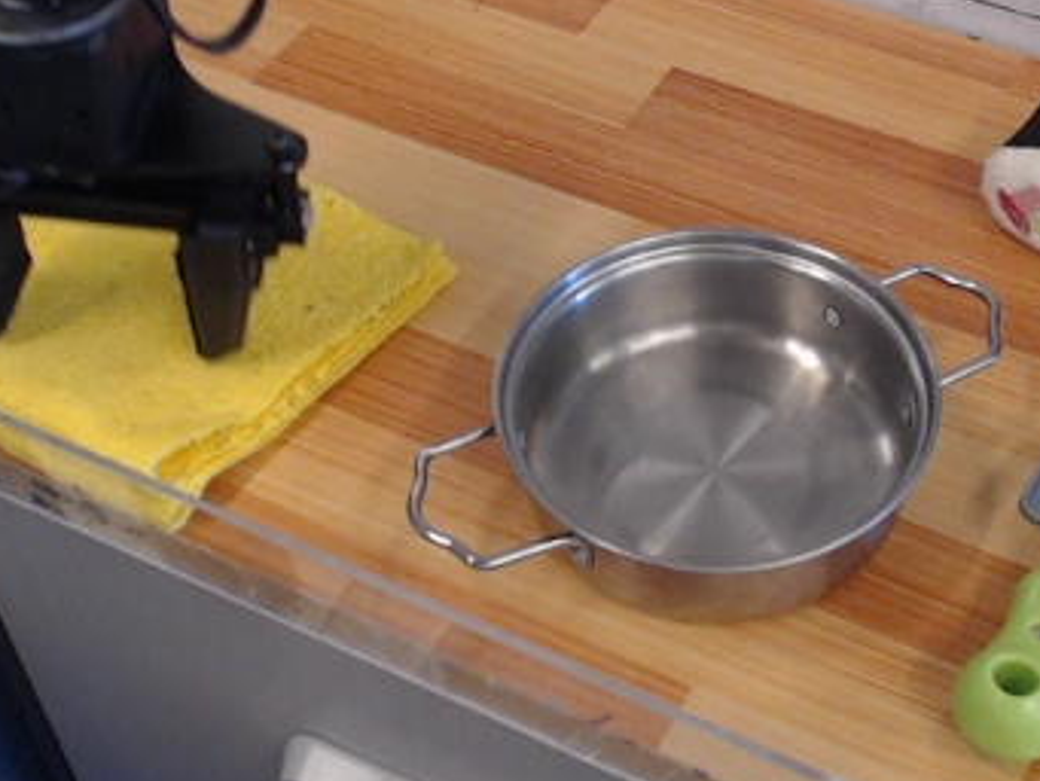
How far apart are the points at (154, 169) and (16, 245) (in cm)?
7.8
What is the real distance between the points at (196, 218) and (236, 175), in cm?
1.9
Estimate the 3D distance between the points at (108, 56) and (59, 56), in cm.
1.0
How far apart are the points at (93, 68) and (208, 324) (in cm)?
8.2
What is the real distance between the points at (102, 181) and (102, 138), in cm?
3.0
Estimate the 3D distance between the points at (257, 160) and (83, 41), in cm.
5.1
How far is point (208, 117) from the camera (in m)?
0.41
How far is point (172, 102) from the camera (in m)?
0.42
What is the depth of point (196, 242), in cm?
41.5
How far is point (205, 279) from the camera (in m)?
0.42
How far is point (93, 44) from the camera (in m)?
0.38
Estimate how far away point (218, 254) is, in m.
0.42
